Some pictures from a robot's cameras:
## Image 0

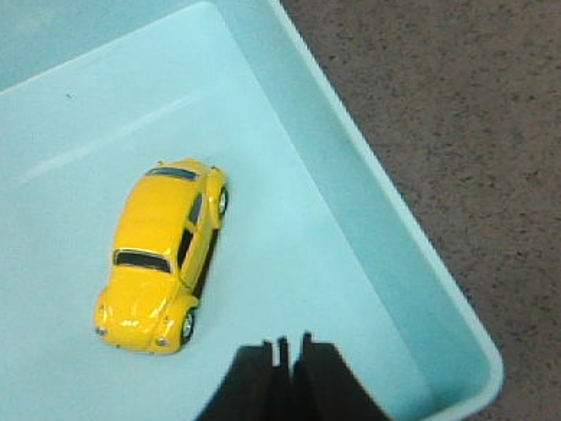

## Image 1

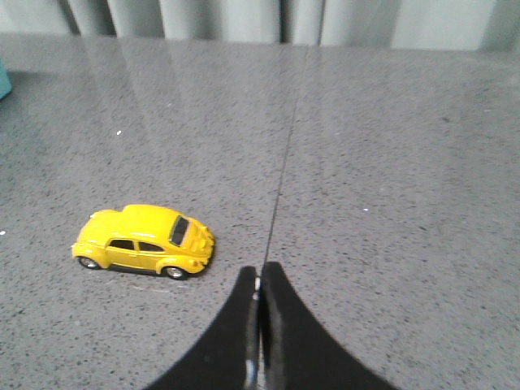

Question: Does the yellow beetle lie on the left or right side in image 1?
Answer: Left

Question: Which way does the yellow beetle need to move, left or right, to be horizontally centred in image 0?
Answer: Right

